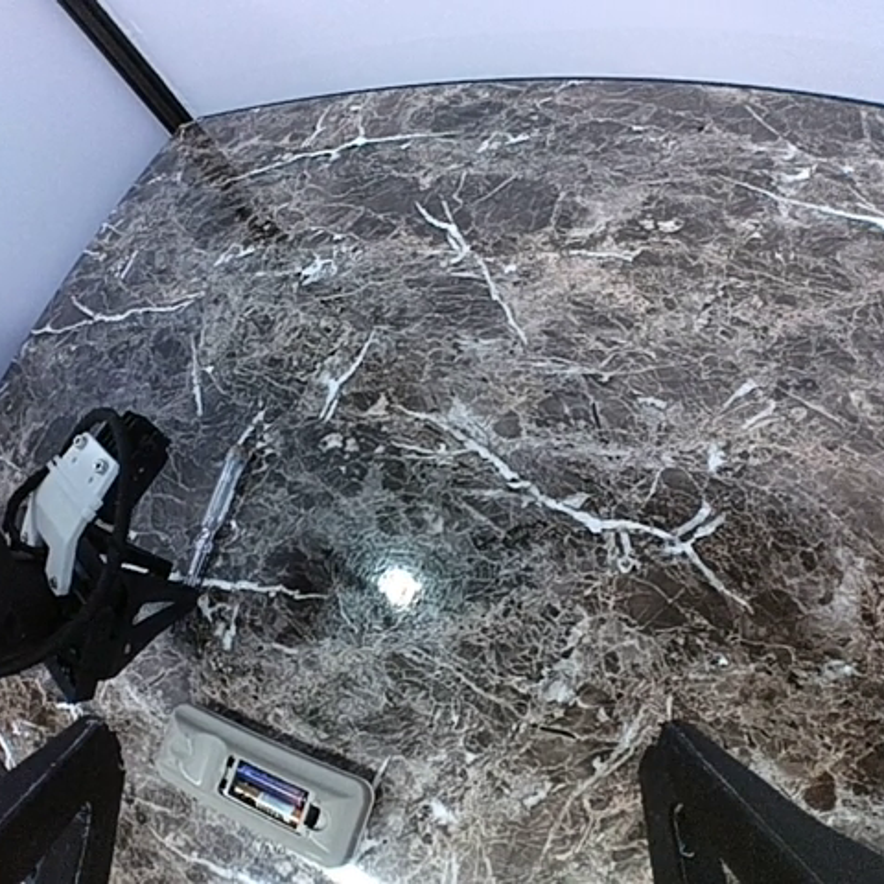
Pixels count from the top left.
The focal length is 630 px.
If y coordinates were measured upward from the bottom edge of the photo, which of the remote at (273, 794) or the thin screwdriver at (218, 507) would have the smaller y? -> the remote
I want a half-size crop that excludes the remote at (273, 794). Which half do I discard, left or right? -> left
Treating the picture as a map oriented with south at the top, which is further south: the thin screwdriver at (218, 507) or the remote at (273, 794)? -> the thin screwdriver
